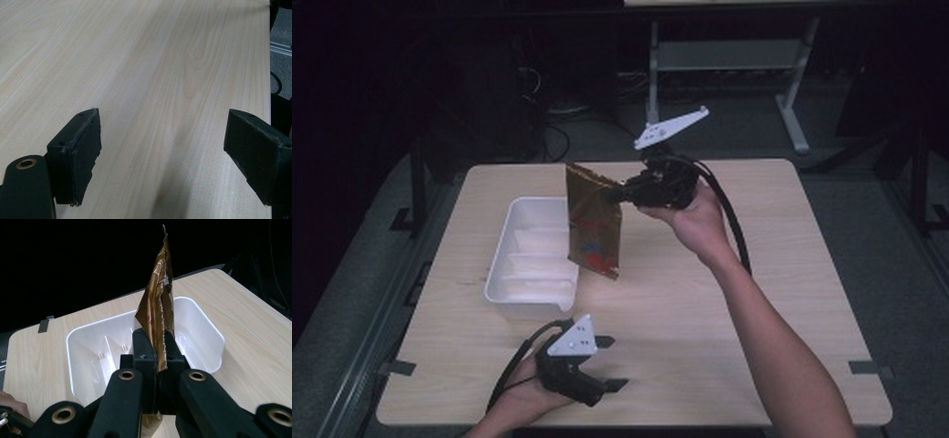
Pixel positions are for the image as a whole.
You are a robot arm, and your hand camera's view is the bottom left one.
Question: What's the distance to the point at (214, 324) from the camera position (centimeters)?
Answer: 45.1 centimetres

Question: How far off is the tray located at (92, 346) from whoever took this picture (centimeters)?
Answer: 37.9 centimetres

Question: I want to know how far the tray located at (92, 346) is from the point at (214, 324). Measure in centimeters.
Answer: 26.9 centimetres

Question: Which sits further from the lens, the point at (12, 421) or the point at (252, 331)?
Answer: The point at (252, 331)

